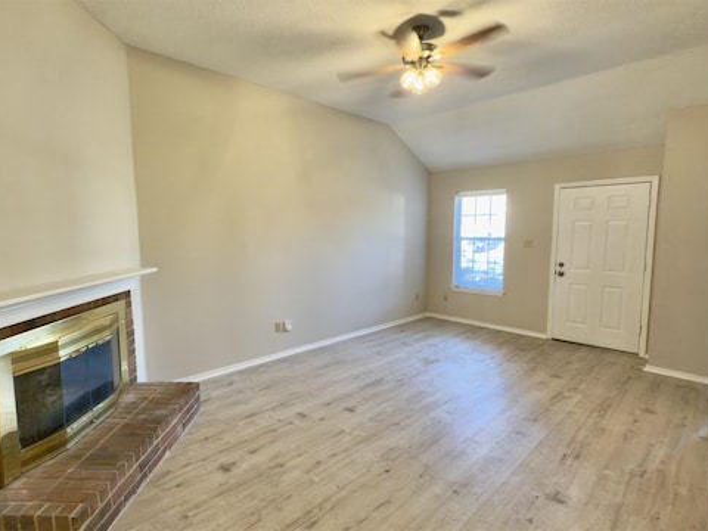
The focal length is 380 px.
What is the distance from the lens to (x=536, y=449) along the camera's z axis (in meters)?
2.59

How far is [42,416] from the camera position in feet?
6.14

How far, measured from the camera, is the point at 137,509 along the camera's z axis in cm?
190

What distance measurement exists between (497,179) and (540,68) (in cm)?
220

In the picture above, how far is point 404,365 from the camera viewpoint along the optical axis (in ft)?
13.4

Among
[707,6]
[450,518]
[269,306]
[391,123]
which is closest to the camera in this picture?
[450,518]

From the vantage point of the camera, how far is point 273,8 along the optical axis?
2398 millimetres

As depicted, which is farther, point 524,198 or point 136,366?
point 524,198

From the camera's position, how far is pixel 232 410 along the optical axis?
296 cm

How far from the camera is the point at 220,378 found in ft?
11.6

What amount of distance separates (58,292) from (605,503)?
3.10 meters

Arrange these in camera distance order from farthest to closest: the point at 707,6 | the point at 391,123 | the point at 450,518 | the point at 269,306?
the point at 391,123 > the point at 269,306 > the point at 707,6 > the point at 450,518

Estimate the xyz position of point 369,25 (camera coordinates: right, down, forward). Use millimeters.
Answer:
(96, -1661, 2645)

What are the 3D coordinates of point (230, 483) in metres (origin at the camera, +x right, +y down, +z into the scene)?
(-0.72, 1.25, 2.14)

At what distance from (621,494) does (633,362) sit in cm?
268

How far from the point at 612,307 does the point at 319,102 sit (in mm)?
4203

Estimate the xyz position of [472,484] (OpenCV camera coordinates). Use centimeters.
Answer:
(67, 125, 222)

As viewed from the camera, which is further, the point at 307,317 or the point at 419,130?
the point at 419,130

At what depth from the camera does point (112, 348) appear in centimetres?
255

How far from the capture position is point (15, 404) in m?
1.72

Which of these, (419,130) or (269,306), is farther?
(419,130)

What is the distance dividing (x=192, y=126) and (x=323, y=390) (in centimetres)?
262

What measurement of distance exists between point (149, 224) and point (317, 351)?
2.29m
